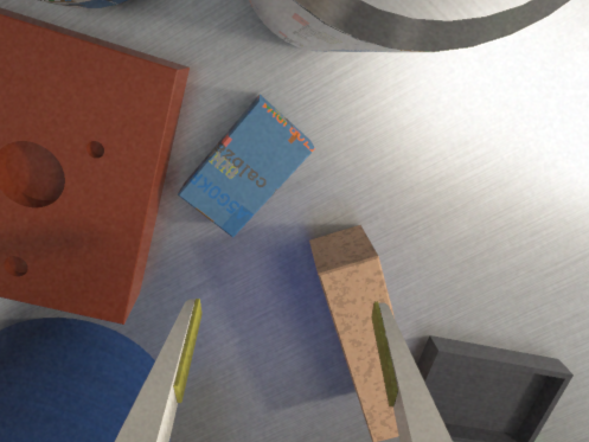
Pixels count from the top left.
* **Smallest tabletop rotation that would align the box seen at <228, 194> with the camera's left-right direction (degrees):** 47 degrees
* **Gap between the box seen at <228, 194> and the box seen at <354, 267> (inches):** 1.3 in
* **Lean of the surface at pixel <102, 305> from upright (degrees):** 90 degrees
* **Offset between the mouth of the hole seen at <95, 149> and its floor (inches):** 0.2 in
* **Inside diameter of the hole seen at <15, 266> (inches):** 0.4 in
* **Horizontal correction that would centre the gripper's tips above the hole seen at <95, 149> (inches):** 3.0 in
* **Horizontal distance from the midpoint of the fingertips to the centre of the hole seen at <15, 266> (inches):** 4.2 in
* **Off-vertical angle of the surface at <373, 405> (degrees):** 90 degrees
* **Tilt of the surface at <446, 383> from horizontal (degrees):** 0 degrees
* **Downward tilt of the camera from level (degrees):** 68 degrees
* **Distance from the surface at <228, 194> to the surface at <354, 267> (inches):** 2.3 in
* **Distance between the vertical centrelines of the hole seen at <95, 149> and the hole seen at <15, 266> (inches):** 2.4 in
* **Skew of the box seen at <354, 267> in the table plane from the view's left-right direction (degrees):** 73 degrees
